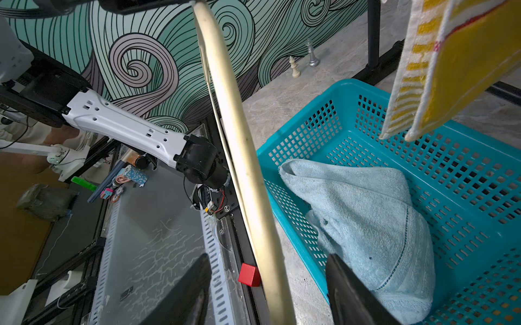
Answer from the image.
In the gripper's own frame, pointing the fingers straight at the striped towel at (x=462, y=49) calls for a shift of 13.6 centimeters to the right and 9.6 centimeters up.
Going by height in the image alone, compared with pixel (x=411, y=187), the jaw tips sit lower.
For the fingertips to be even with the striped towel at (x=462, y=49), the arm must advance 8.5 centimeters.
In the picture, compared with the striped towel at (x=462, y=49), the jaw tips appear lower.
